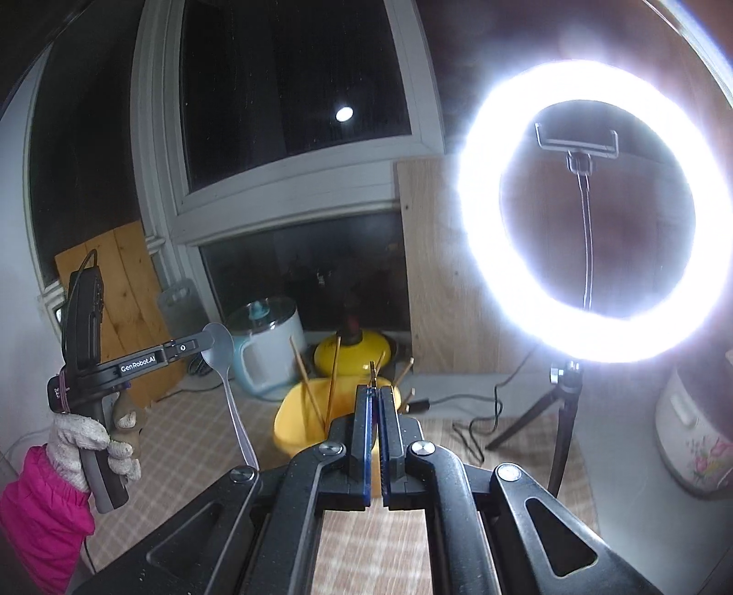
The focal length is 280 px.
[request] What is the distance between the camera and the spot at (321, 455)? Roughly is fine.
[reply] 7 centimetres
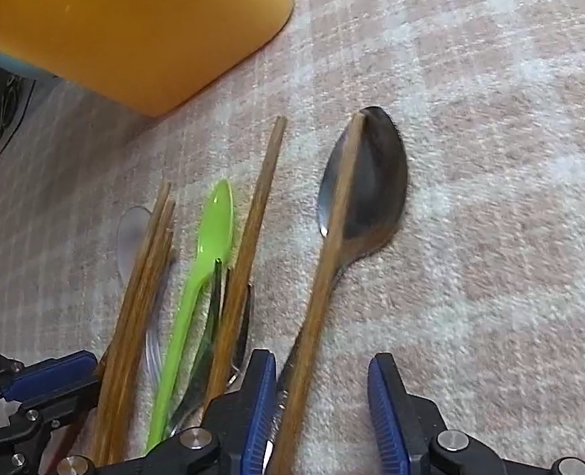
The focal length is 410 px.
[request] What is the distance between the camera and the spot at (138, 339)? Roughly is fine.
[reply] 19 centimetres
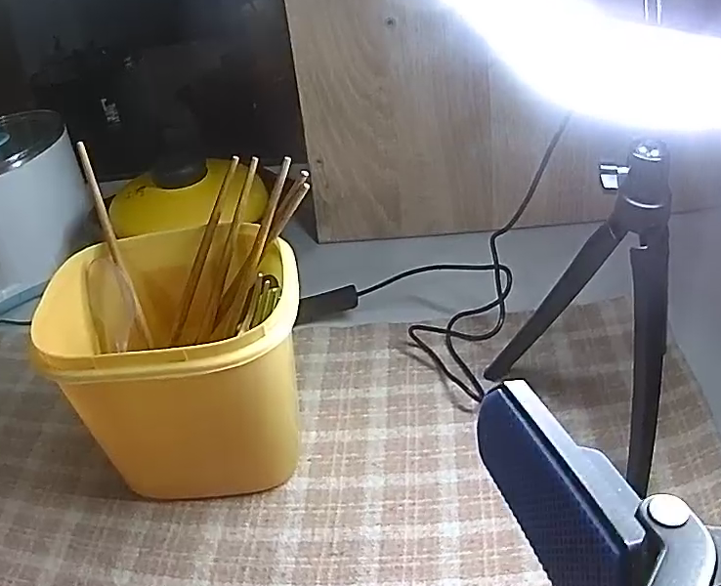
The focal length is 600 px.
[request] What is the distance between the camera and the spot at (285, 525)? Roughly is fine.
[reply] 35 centimetres
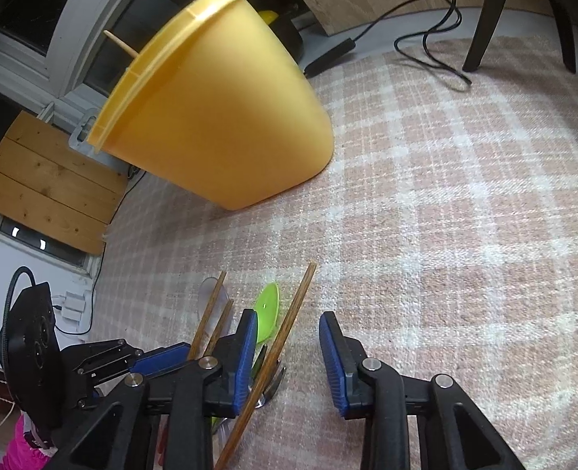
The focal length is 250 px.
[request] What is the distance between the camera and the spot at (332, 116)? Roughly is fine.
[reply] 20 centimetres
